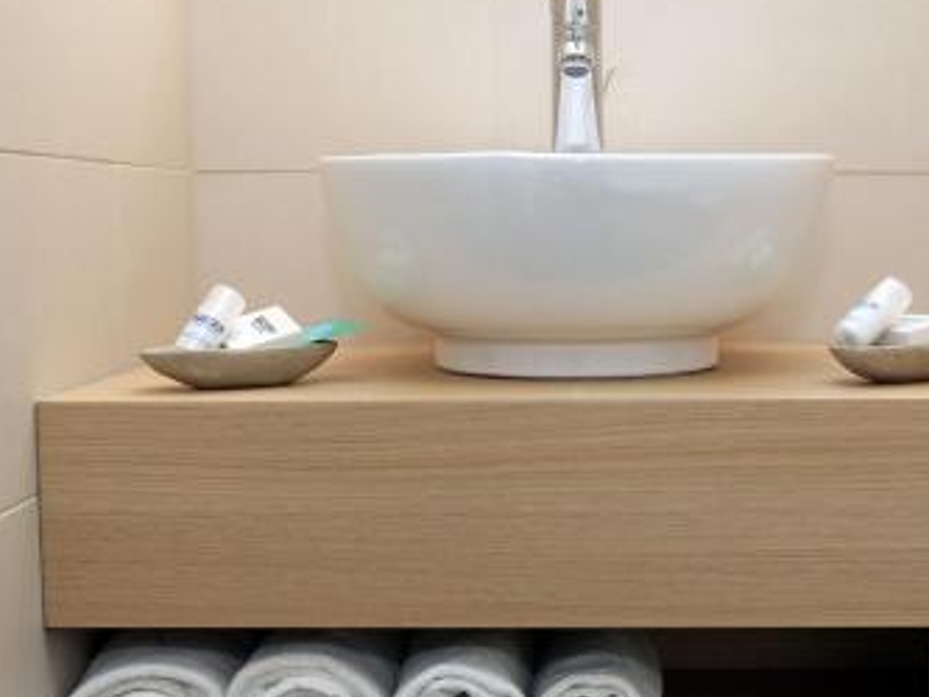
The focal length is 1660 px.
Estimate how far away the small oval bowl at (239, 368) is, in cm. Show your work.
Edges: (140, 357), (336, 351)
Real span ≈ 18.9 cm
Span in the image = √((336 − 140)² + (357 − 351)²) = 196 px
Depth = focal length × real span ÷ span in the image = 1660 × 18.9 ÷ 196 = 160.1 cm
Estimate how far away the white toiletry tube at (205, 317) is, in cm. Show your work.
Edges: (232, 286), (188, 349)
Real span ≈ 7.7 cm
Span in the image = √((232 − 188)² + (349 − 286)²) = 77 px
Depth = focal length × real span ÷ span in the image = 1660 × 7.7 ÷ 77 = 166.0 cm
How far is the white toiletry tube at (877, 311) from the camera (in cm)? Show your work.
Edges: (841, 345), (906, 284)
Real span ≈ 8.9 cm
Span in the image = √((906 − 841)² + (345 − 284)²) = 89 px
Depth = focal length × real span ÷ span in the image = 1660 × 8.9 ÷ 89 = 166.0 cm
